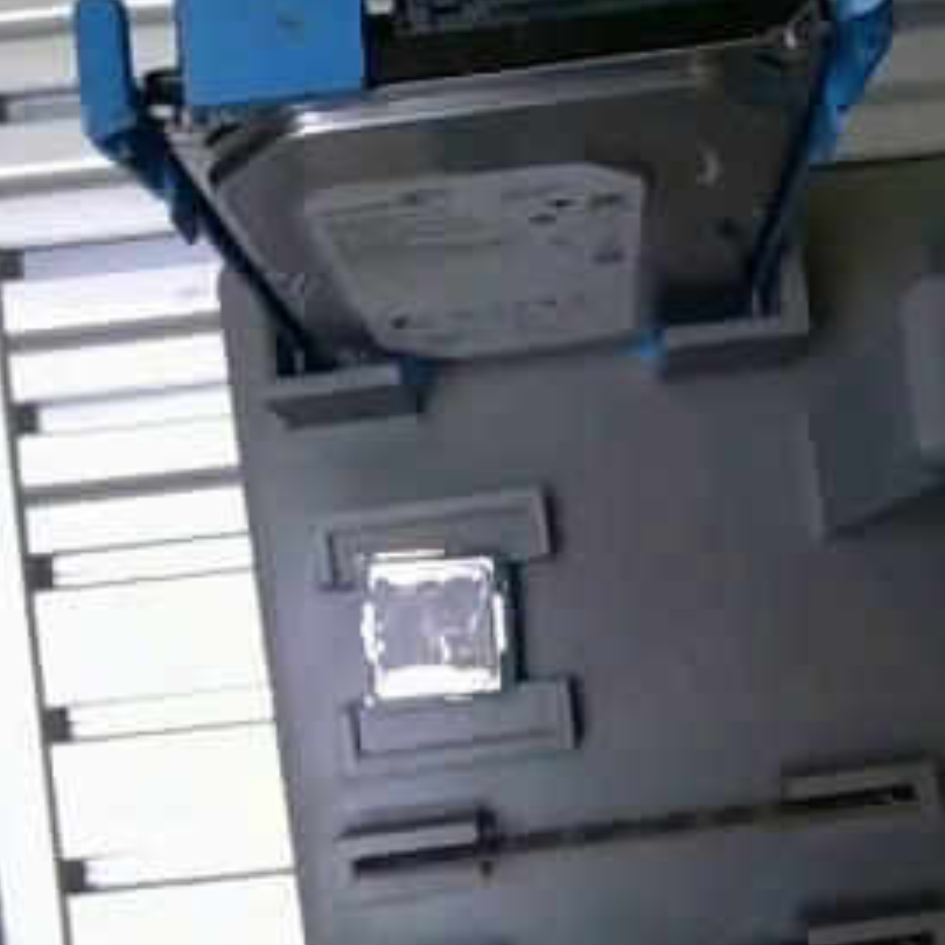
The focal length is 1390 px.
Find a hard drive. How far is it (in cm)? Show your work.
Pixel: (498, 194)
Opposite edges: (149, 186), (839, 116)
Size in pixels = sqrt((839 - 149)^2 + (186 - 116)^2) = 694 px
True size: about 11.0 cm
Depth = focal length * true size / size in pixels = 1390 * 11.0 / 694 = 22.0 cm
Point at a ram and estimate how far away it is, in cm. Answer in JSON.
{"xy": [638, 824], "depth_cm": 34.8}
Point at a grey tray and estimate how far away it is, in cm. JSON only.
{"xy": [691, 631], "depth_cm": 34.8}
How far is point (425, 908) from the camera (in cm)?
35.0
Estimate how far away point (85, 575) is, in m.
0.355
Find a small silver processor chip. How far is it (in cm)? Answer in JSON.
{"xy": [439, 624], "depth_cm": 33.7}
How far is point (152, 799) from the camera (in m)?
0.356
